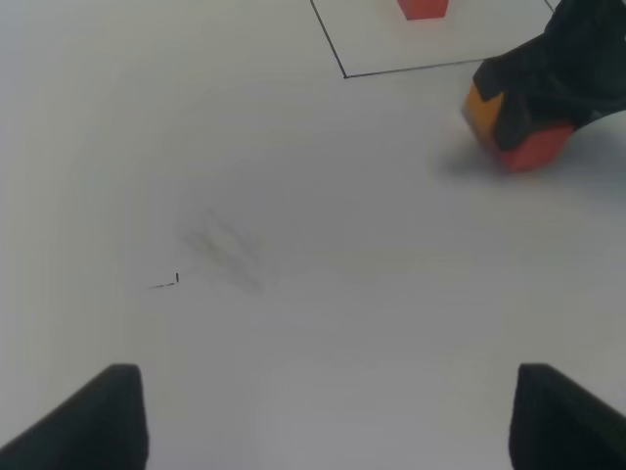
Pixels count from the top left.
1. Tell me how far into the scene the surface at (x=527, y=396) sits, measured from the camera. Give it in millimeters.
Around 115 mm.
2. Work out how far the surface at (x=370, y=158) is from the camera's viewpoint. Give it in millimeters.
457 mm.
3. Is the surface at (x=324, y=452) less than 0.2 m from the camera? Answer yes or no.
No
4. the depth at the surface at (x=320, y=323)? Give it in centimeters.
Somewhere near 37.6 cm.
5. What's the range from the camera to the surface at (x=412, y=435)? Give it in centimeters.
Maybe 34.2 cm.
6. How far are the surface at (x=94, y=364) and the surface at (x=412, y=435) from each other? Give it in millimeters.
189 mm or so.
